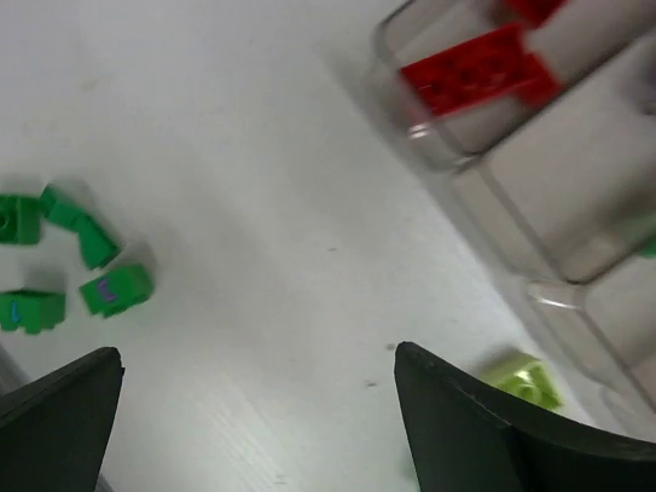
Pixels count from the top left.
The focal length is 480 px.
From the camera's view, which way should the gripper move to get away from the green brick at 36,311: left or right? Right.
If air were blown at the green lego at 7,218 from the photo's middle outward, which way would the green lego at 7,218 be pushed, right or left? Left.
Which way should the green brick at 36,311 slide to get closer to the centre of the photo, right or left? Right.
